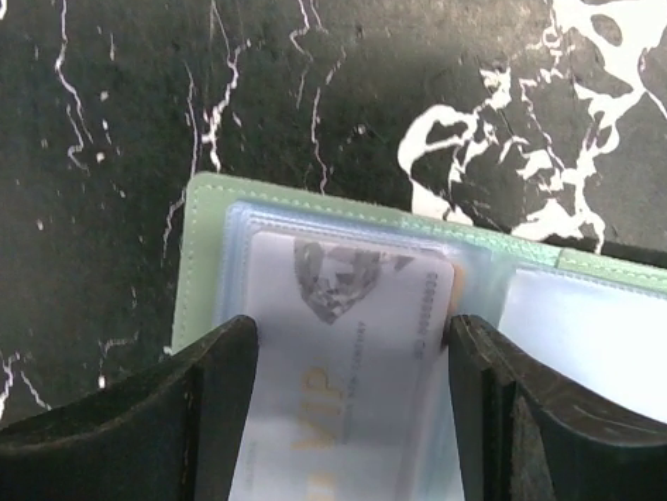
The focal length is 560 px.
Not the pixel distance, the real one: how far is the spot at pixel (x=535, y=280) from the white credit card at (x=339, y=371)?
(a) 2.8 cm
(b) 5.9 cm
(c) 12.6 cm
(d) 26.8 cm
(b)
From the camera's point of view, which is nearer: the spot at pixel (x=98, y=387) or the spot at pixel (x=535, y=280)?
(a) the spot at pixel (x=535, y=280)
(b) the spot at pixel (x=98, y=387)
(a)
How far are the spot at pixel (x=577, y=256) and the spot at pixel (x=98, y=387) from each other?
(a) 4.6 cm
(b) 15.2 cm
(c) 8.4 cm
(b)
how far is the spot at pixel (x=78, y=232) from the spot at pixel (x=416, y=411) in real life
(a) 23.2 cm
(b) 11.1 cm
(b)
